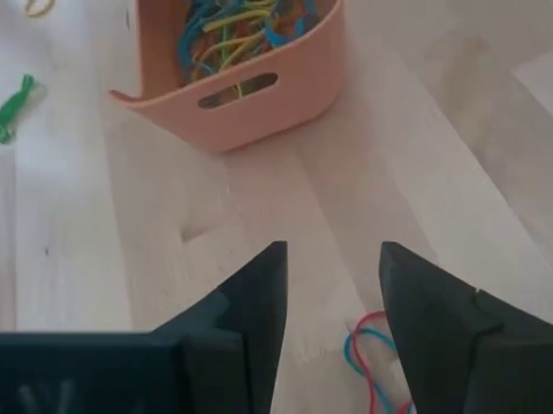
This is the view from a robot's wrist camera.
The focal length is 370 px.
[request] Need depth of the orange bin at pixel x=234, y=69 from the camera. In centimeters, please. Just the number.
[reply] 18.9
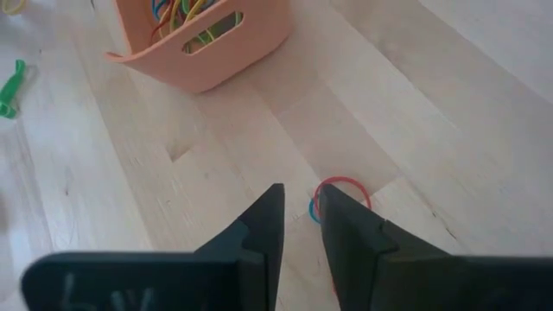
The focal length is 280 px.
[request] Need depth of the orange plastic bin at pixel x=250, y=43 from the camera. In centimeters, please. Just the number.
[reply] 21.0
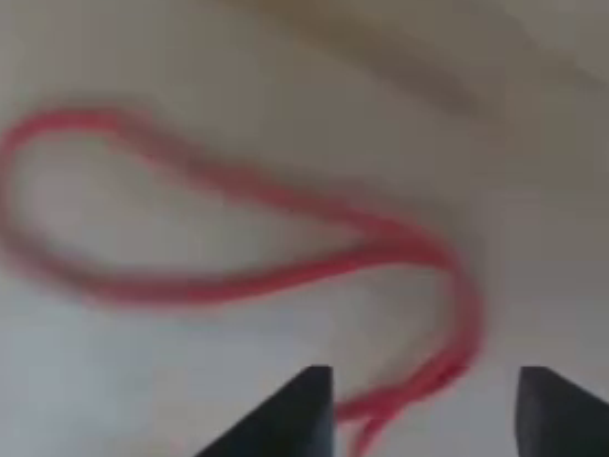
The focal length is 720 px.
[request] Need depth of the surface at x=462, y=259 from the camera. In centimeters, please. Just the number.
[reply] 11.2
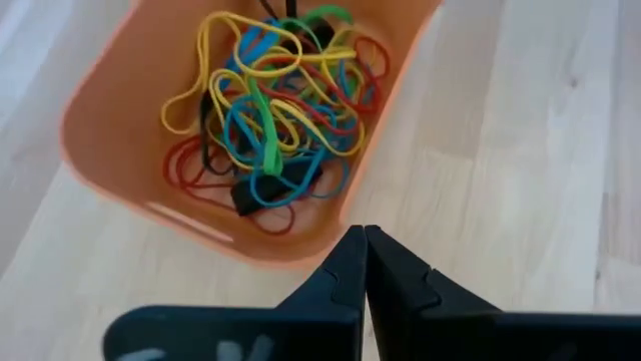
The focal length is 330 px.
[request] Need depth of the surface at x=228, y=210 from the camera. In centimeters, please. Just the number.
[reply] 21.6
